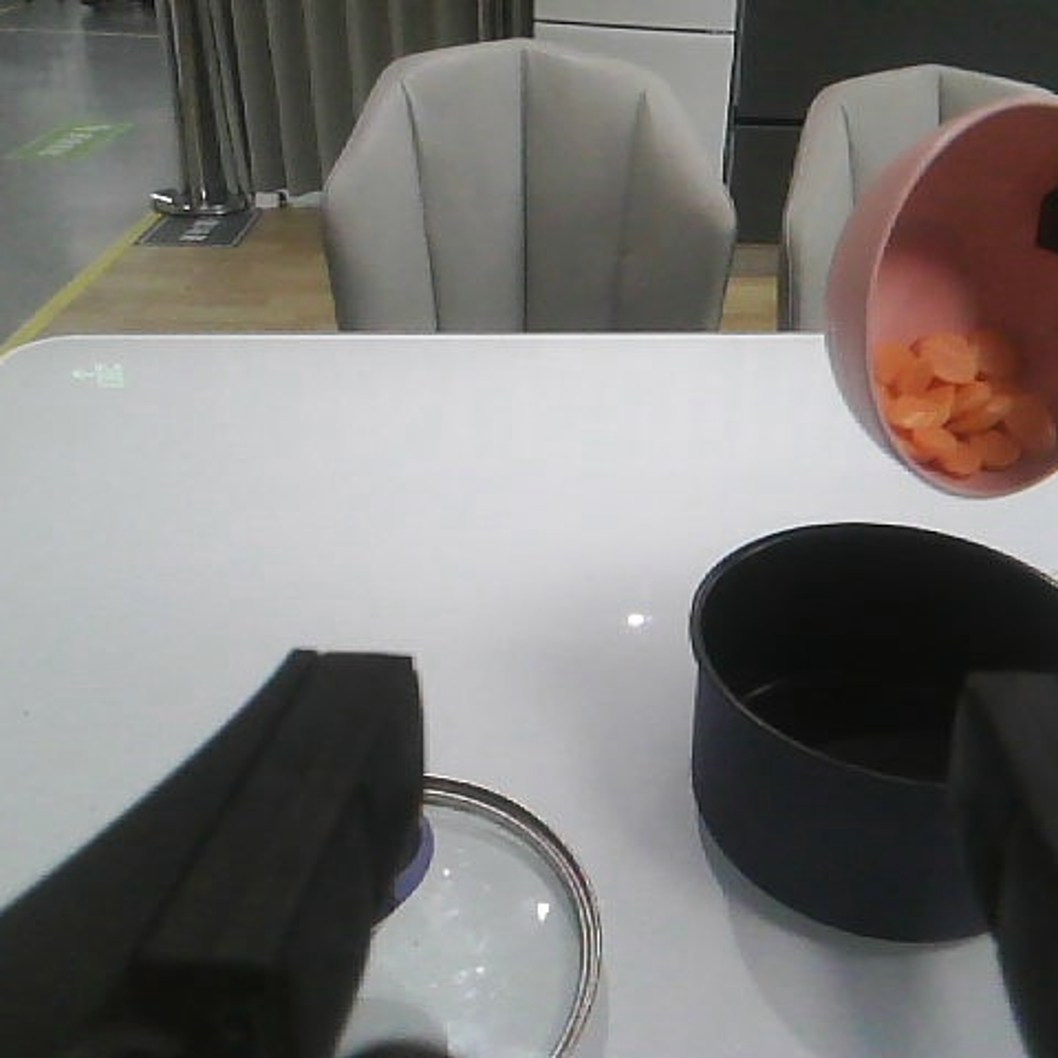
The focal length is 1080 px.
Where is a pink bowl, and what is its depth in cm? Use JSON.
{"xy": [935, 254], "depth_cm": 40.2}
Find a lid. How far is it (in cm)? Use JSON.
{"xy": [483, 964], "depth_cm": 38.4}
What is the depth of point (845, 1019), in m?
0.370
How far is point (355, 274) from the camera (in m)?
1.231
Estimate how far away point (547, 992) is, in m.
0.376
